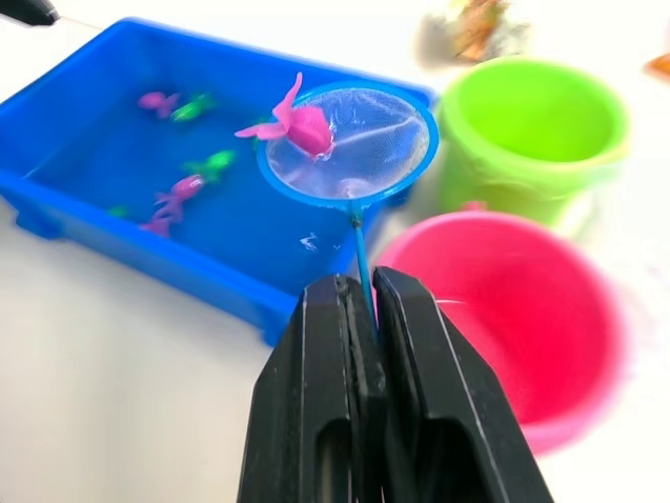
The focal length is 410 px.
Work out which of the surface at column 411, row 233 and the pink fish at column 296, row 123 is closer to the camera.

the pink fish at column 296, row 123

